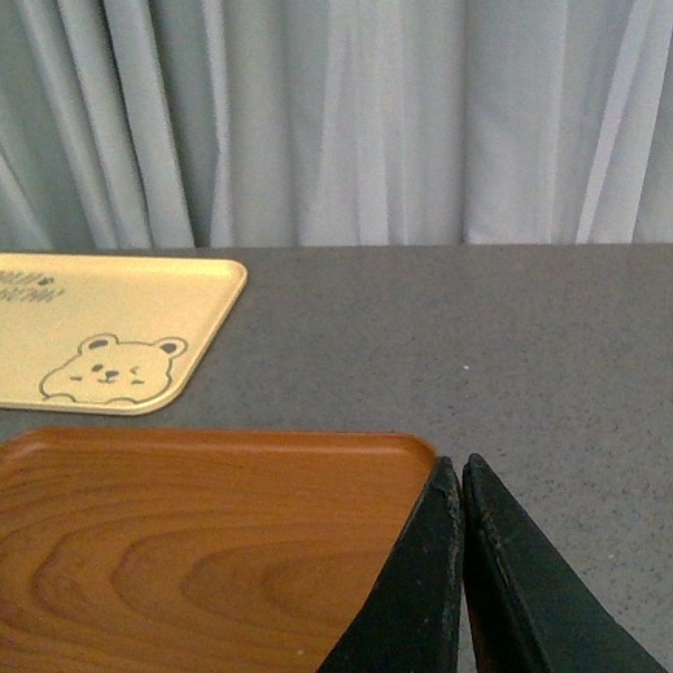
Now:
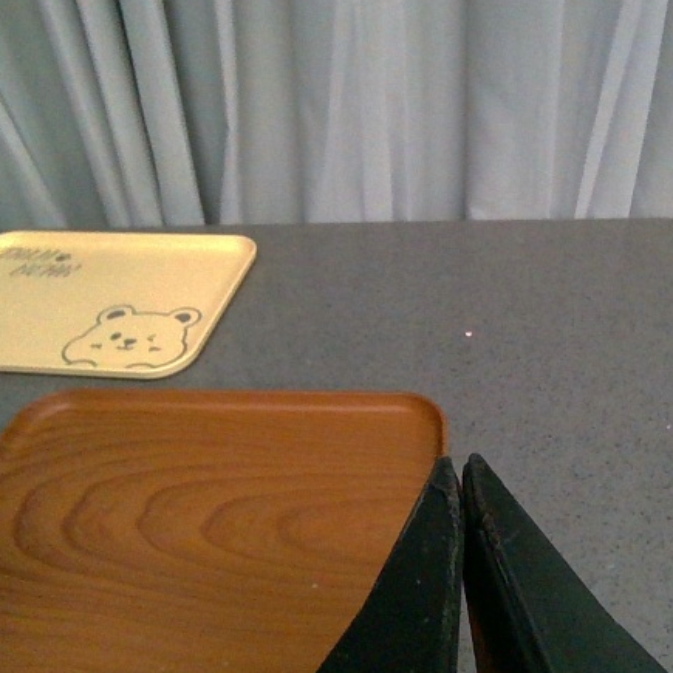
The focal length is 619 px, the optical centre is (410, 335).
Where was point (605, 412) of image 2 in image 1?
[611, 454]
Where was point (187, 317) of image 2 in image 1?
[173, 348]
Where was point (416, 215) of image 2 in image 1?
[413, 239]
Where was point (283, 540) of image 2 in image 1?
[268, 599]
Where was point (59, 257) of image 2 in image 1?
[42, 281]
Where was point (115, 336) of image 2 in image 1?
[96, 368]
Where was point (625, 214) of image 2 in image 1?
[628, 239]
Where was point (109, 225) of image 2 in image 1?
[95, 247]
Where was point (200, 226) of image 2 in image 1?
[189, 249]
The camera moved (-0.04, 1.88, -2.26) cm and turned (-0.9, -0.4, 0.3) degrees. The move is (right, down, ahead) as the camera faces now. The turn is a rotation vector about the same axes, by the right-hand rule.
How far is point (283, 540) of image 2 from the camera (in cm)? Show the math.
In image 1: (268, 599)
Lens distortion: small
With the camera's turn undone = (268, 599) rotated by (0.9, 0.4, -0.3) degrees = (275, 588)
Disparity in y = 588 - 540 = 48 px
Pixels from centre = 588 - 335 = 253 px
Depth = (focal length × move down - pixels from centre × move ahead) / disparity = (619 × 1.88 - 253 × (-2.26)) / 48 = (1163.72 - (-571.78)) / 48 = 1735.5 / 48 = 36.2 cm
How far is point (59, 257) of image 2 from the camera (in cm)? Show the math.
In image 1: (42, 281)
Lens distortion: small
With the camera's turn undone = (42, 281) rotated by (0.9, 0.4, -0.3) degrees = (47, 273)
Disparity in y = 273 - 257 = 16 px
Pixels from centre = 273 - 335 = -62 px
Depth = (focal length × move down - pixels from centre × move ahead) / disparity = (619 × 1.88 - (-62) × (-2.26)) / 16 = (1163.72 - 140.12) / 16 = 1023.6 / 16 = 64.0 cm
